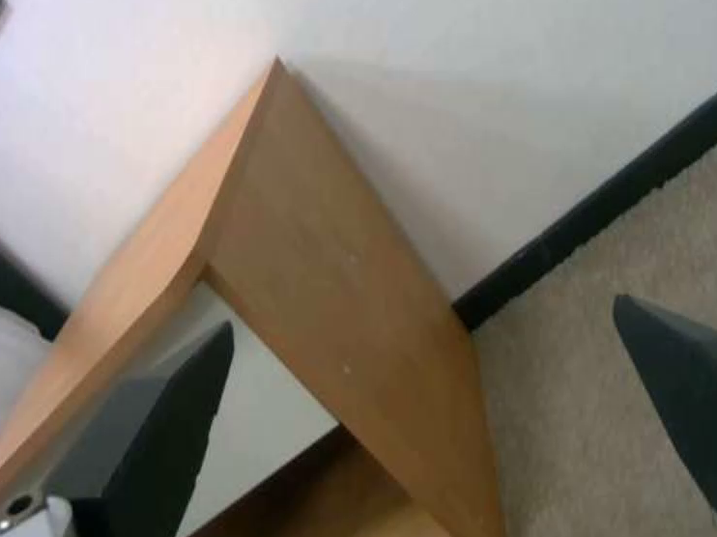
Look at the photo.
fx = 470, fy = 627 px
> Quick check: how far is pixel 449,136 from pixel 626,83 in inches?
9.1 in.
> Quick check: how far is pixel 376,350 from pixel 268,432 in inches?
5.0 in.
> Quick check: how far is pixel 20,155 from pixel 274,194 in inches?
17.7 in.
